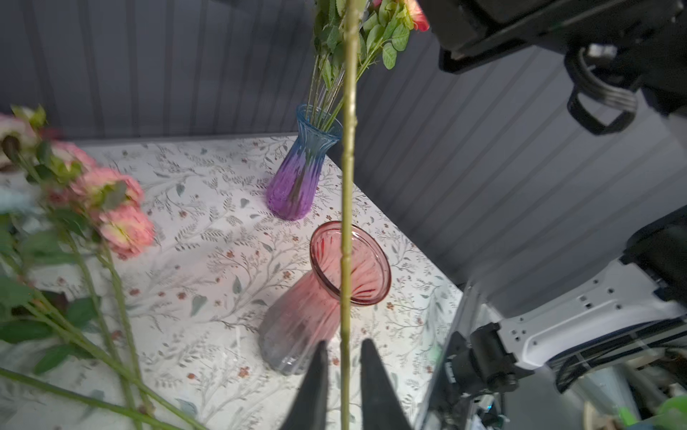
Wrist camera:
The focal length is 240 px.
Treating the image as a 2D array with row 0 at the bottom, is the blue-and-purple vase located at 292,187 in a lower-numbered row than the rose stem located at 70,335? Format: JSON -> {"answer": "no"}
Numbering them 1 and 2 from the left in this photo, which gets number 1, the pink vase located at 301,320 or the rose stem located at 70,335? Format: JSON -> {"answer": "the rose stem"}
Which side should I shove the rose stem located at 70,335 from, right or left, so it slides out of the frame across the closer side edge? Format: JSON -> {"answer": "right"}
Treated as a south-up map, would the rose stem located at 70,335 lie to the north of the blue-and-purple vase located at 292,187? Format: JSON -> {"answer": "yes"}
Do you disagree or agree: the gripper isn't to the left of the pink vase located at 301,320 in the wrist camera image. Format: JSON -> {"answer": "agree"}
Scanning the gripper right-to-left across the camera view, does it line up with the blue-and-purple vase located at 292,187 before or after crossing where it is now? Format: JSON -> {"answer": "after"}
